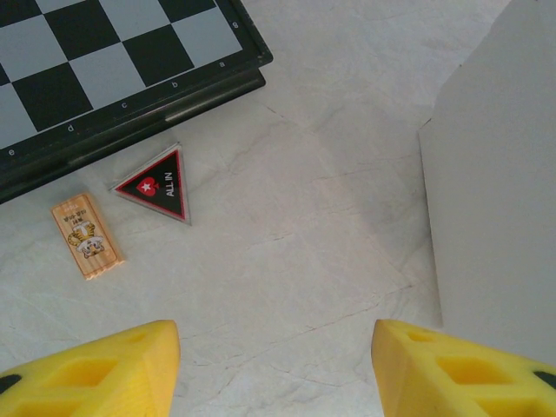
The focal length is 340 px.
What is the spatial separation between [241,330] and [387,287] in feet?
0.434

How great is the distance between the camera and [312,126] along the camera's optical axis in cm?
31.1

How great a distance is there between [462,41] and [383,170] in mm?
176

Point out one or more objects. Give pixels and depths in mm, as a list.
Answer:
- black-and-red triangular chip (157, 184): 272 mm
- smaller orange card (85, 235): 250 mm

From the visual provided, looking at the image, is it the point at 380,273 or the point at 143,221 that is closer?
the point at 143,221

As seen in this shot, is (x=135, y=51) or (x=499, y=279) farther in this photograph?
(x=135, y=51)

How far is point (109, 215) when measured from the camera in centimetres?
26.9

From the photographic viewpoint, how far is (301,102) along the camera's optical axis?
12.33 inches

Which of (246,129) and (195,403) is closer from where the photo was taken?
(195,403)

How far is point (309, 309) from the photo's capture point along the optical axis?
28.5 centimetres

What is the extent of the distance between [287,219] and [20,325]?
0.712 ft

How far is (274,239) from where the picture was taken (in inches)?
11.39

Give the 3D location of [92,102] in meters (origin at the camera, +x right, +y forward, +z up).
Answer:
(-0.128, 0.240, 0.076)

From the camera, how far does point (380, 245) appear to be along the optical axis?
12.00 inches

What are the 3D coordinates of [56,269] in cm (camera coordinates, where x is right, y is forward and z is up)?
(-16.5, 25.6, -4.6)

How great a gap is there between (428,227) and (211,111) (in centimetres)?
22.4

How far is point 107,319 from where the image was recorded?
0.844 ft

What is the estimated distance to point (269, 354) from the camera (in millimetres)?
274
